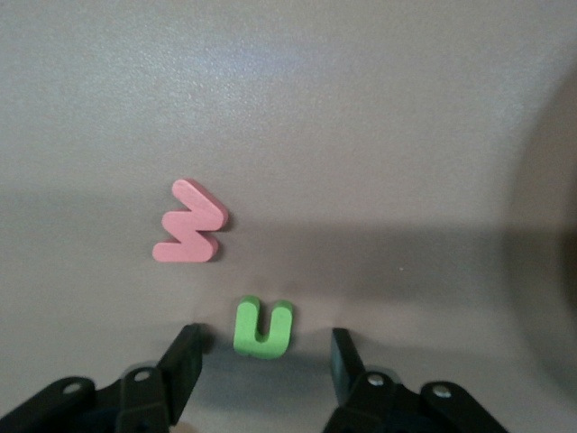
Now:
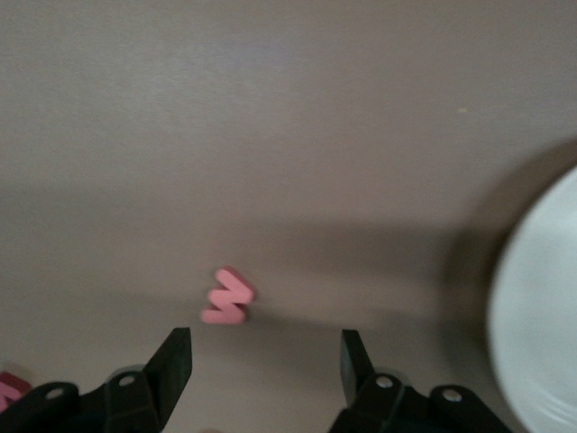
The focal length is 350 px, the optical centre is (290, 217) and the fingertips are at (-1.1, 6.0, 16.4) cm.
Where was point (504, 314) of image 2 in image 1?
out of view
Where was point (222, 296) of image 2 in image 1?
[181, 220]
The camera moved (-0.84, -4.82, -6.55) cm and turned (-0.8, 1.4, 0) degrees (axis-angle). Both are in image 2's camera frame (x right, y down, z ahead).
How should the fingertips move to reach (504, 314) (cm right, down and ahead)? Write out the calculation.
Same point in image 1: out of view, so can't triangulate
Depth ≈ 19.2 cm
Right of the camera ≈ 11.9 cm
Down from the camera ≈ 5.4 cm
Offset = (right, down, depth) - fingertips = (11.9, 5.4, 19.2) - (-1.1, 6.0, 16.4) = (13.0, -0.6, 2.8) cm
Between the fingers? no
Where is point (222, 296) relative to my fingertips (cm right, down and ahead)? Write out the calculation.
Same point in image 1: (181, 220)
Lens distortion: small
With the camera's turn undone = (181, 220) rotated by (0.8, -1.4, 0) degrees = (172, 215)
Parallax in y = 215 - 296 = -81 px
Pixels from centre = 215 - 217 = -2 px
Depth = (focal length * move down - pixels from centre * move ahead) / parallax = (350 * (-4.82) - (-2) * (-6.55)) / (-81) = (-1687 - 13.1) / (-81) = -1700.1 / (-81) = 21.0 cm
Right of the camera = (x - centre x) * depth / focal length = (222 - 290) * 21.0 / 350 = -4.1 cm
Down from the camera = (y - centre y) * depth / focal length = (296 - 217) * 21.0 / 350 = 4.7 cm
Offset = (right, down, depth) - fingertips = (-4.1, 4.7, 21.0) - (-1.1, 6.0, 16.4) = (-3.0, -1.3, 4.6) cm
Between the fingers? no
